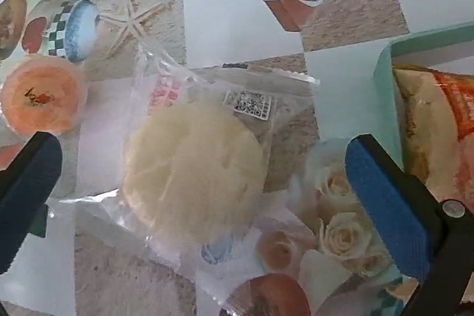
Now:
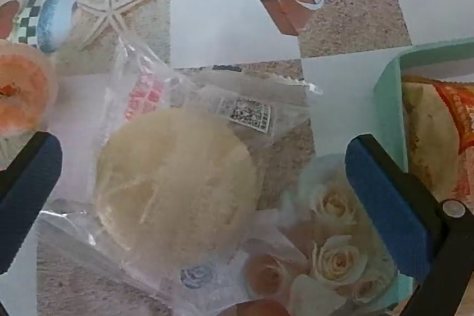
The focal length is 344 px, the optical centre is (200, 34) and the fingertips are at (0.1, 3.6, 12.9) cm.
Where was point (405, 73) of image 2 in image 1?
[399, 61]
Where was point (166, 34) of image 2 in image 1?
[182, 38]
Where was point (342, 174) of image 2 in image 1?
[344, 169]
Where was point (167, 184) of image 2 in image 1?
[182, 170]
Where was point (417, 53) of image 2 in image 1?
[412, 40]
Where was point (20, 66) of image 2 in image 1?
[52, 76]
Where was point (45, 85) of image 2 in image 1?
[76, 91]
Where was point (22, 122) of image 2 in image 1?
[57, 124]
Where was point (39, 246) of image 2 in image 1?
[77, 231]
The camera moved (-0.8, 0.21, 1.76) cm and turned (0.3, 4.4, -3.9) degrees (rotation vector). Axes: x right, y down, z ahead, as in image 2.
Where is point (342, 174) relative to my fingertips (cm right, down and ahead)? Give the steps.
Match in image 1: (344, 169)
Lens distortion: large, but it has little effect on this depth
Corrected for the turn = (344, 169) rotated by (-0.3, -4.4, 3.9) degrees = (305, 176)
Parallax in x = 305 - 342 = -37 px
Pixels from centre = 305 - 200 = 105 px
Depth = (focal length * move right - pixels from centre * move ahead) / parallax = (344 * (-0.8) - 105 * 1.76) / (-37) = (-275.2 - 184.8) / (-37) = -460 / (-37) = 12.4 cm
Right of the camera ≈ 5.8 cm
Down from the camera ≈ 5.7 cm
From the fingertips = (right, down, depth) - fingertips = (5.8, 5.7, 12.4) - (0.1, 3.6, 12.9) = (5.7, 2.1, -0.5) cm
Between the fingers? no
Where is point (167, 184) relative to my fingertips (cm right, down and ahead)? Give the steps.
Match in image 1: (182, 170)
Lens distortion: large, but it has little effect on this depth
Corrected for the turn = (182, 170) rotated by (-0.3, -4.4, 3.9) degrees = (146, 171)
Parallax in x = 146 - 167 = -21 px
Pixels from centre = 146 - 200 = -54 px
Depth = (focal length * move right - pixels from centre * move ahead) / parallax = (344 * (-0.8) - (-54) * 1.76) / (-21) = (-275.2 - (-95.04)) / (-21) = -180.16 / (-21) = 8.6 cm
Right of the camera ≈ -0.9 cm
Down from the camera ≈ 4.0 cm
From the fingertips = (right, down, depth) - fingertips = (-0.9, 4.0, 8.6) - (0.1, 3.6, 12.9) = (-1.0, 0.4, -4.3) cm
Between the fingers? maybe
